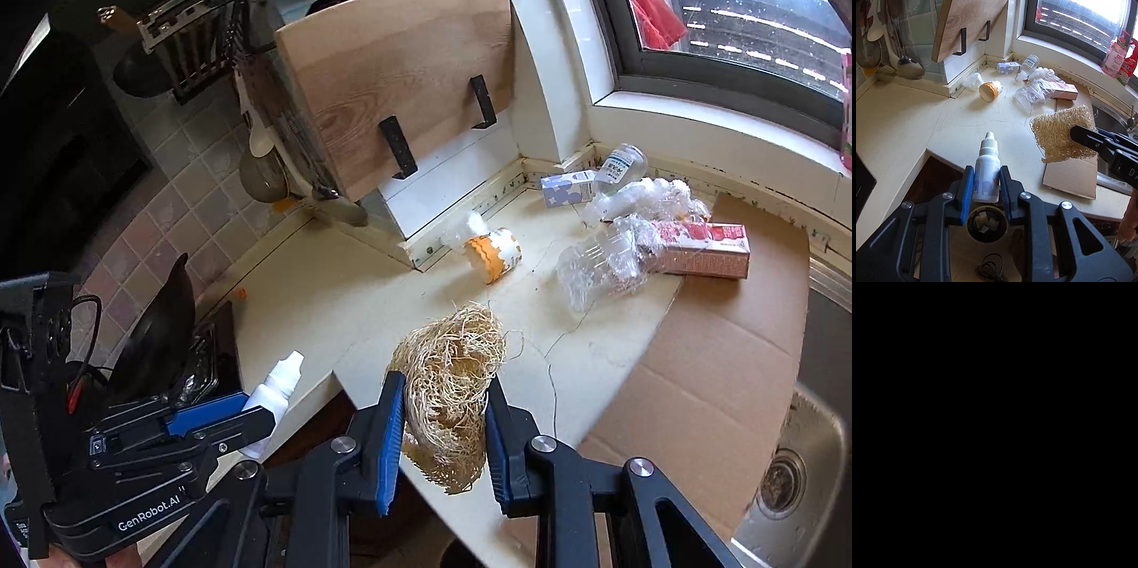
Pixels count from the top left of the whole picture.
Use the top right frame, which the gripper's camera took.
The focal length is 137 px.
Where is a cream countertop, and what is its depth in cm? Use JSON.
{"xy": [901, 116], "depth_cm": 38.3}
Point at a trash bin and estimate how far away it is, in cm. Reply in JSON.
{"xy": [985, 224], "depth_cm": 80.7}
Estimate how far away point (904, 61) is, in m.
0.343
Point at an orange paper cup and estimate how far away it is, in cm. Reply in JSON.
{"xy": [990, 93], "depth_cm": 39.0}
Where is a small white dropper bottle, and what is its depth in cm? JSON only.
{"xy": [987, 170], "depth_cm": 11.4}
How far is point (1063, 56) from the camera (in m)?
0.483
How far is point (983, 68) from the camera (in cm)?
53.1
